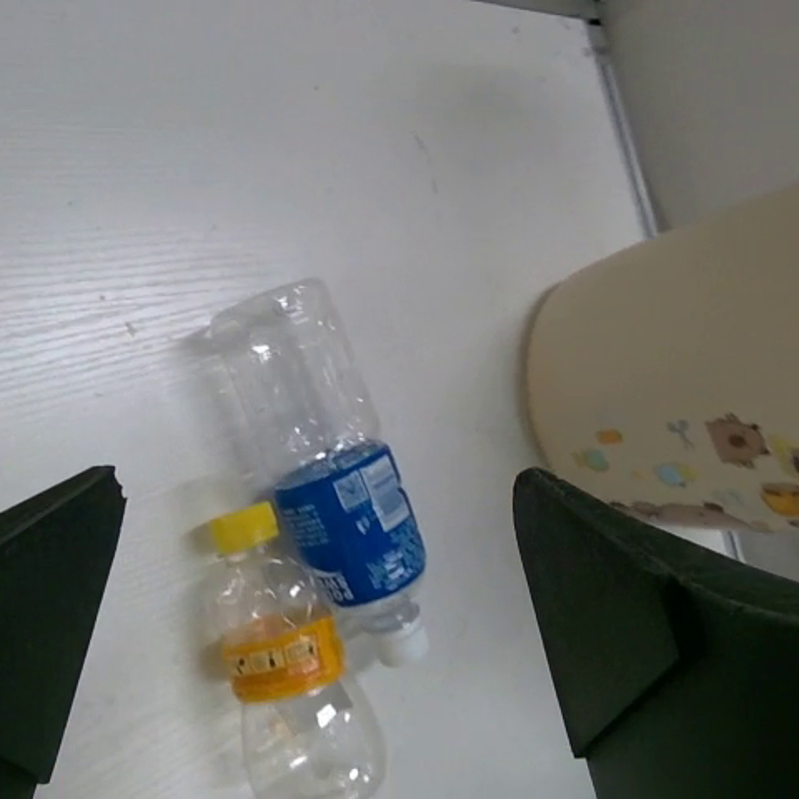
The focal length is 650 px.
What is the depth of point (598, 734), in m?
0.102
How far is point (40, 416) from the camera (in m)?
0.296
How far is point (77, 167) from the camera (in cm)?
32.0
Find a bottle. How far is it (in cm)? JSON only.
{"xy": [312, 733], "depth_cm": 34.7}
